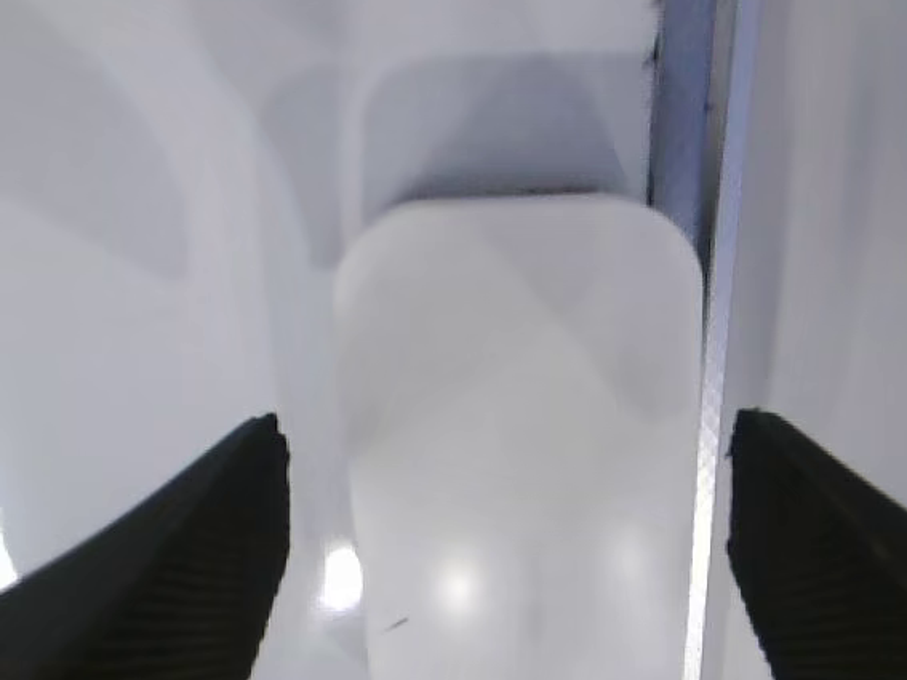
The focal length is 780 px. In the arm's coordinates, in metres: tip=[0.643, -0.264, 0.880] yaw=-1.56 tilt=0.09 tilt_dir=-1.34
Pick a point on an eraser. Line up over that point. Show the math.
Eraser: at (520, 456)
Going straight down, the gripper lands at: (500, 421)
Error right in the image: about 0.004 m
Error up in the image: about -0.007 m
Image right, in the arm's axes = (cos(yaw), sin(yaw)) = (cos(-1.56), sin(-1.56)) = (0.011, -1.000)
Image up, in the arm's axes = (-sin(yaw), cos(yaw)) = (1.000, 0.011)
Move = error right * image right + error up * image up = 0.004 * (0.011, -1.000) + (-0.007) * (1.000, 0.011) = (-0.007, -0.004) m
Goal = tip + move = (0.643, -0.264) + (-0.007, -0.004) = (0.636, -0.268) m
Distance to move = sqrt((-0.007)^2 + (-0.004)^2) = 0.008 m
Lined up to begin with (within 0.02 m)? 0.008 < 0.02, so yes
